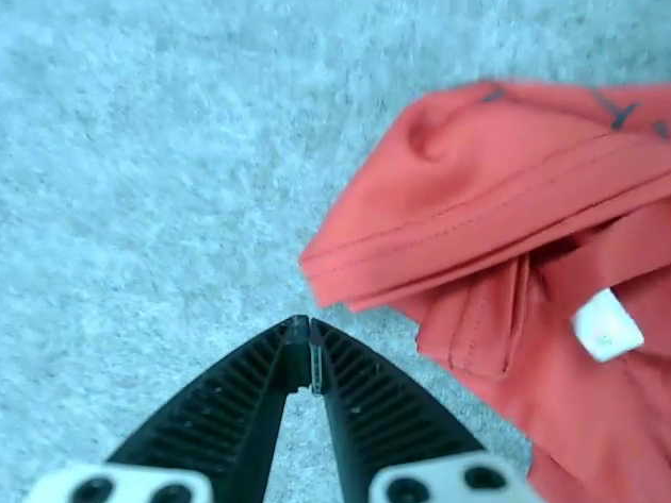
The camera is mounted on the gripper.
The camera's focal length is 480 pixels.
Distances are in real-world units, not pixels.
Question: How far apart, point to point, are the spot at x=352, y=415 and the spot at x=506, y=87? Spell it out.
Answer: Twelve centimetres.

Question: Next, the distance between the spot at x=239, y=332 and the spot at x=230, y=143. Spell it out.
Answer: Seven centimetres.

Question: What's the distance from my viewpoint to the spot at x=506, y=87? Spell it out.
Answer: Sixteen centimetres.

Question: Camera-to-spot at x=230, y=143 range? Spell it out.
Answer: Seventeen centimetres.

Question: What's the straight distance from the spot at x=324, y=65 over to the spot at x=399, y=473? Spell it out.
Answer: Thirteen centimetres.

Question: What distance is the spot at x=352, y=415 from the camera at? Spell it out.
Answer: Nine centimetres.

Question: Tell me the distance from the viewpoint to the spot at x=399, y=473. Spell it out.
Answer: Eight centimetres.

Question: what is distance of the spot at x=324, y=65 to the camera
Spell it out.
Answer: Seventeen centimetres.

